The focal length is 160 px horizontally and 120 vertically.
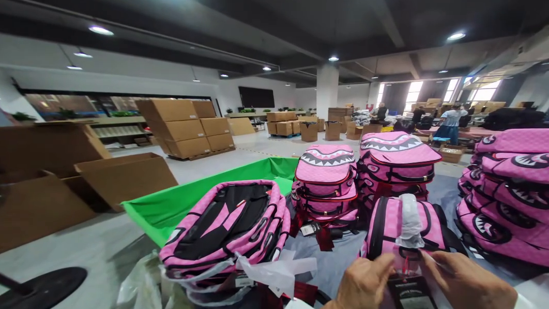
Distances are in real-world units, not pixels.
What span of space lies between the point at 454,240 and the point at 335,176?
1.833 ft

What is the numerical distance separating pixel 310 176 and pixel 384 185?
363mm

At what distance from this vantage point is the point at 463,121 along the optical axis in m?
3.175

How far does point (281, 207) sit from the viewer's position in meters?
0.770

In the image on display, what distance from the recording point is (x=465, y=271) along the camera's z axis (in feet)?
0.509

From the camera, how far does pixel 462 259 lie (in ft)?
0.559

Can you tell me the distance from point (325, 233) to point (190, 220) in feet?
1.891

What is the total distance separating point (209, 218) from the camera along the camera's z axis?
2.372 feet

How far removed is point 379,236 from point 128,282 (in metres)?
1.691

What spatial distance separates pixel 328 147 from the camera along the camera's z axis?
1.020 metres

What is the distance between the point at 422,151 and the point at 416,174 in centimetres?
20.9

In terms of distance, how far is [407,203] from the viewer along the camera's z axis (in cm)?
29.0

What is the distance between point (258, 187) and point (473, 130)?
19.707 ft

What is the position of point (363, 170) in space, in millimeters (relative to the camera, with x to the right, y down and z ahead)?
(530, 123, 873)

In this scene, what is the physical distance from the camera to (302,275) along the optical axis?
558 mm

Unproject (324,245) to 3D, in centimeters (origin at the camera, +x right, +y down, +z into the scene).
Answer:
(21.5, 53.8, 64.7)

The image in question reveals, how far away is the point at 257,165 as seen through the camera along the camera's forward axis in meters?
2.735

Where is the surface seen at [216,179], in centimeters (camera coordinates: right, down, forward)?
(-77.1, 47.5, 248.9)
